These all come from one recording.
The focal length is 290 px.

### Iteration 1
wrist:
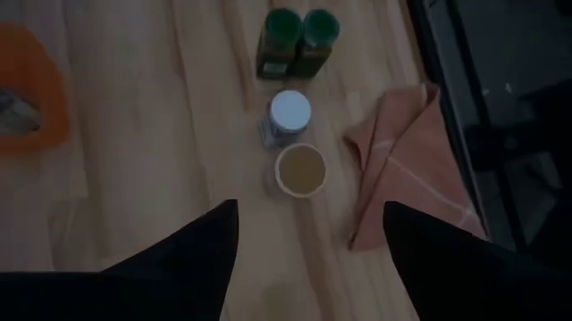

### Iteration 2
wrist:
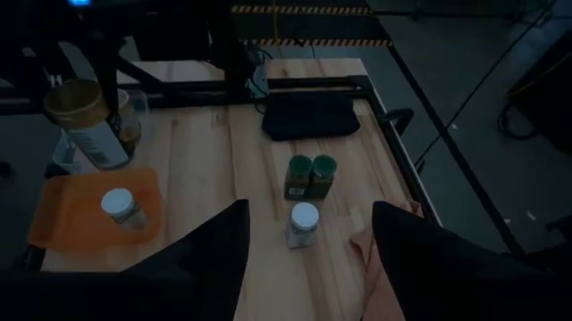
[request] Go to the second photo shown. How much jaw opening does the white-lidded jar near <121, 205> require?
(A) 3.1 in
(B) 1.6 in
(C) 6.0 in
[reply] (B) 1.6 in
